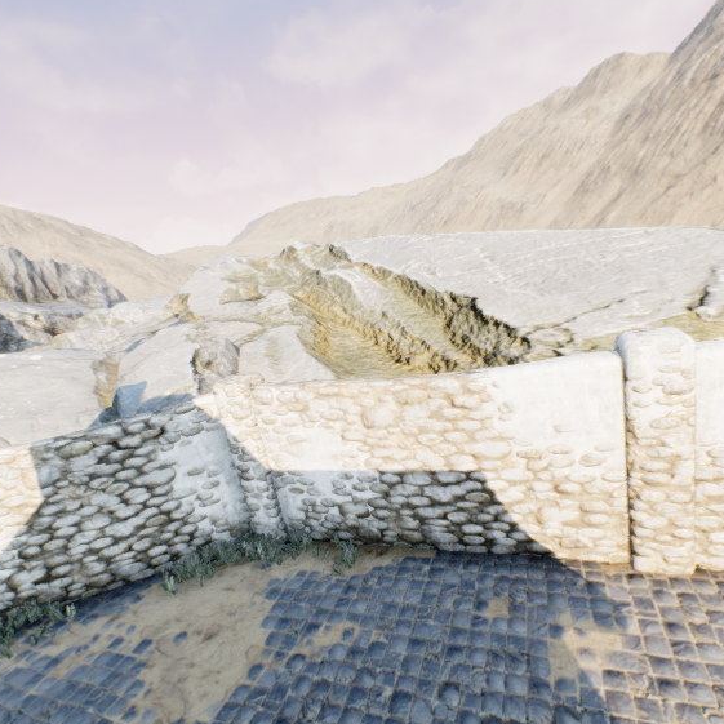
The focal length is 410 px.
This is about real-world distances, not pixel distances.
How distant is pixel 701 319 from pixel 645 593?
4721 mm

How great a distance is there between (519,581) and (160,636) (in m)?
5.38

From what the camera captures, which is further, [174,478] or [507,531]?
[174,478]

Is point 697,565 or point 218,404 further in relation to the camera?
point 218,404

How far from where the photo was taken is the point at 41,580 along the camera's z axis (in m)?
7.19

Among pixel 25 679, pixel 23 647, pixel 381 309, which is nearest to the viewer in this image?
pixel 25 679

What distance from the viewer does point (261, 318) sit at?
42.3 ft

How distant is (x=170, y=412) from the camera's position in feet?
24.1

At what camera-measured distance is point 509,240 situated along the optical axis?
11.2 metres

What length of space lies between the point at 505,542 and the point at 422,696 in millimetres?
2557

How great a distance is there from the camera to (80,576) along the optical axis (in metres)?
7.35

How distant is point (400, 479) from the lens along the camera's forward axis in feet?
21.8

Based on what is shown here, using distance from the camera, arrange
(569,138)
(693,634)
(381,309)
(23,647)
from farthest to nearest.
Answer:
1. (569,138)
2. (381,309)
3. (23,647)
4. (693,634)

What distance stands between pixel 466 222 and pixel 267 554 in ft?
231

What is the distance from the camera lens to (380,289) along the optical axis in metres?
11.9

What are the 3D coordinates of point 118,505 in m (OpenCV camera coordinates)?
(-4.31, 2.54, 7.35)

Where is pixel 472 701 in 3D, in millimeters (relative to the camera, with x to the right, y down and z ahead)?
(1204, 3674, 4305)

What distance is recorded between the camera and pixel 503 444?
5870 mm

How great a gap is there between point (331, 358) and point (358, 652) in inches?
271

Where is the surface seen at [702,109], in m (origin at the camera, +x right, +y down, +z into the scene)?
(34.14, -25.27, 41.34)

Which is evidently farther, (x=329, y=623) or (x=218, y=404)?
(x=218, y=404)

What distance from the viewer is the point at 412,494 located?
6638 mm

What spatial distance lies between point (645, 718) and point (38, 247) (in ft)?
258
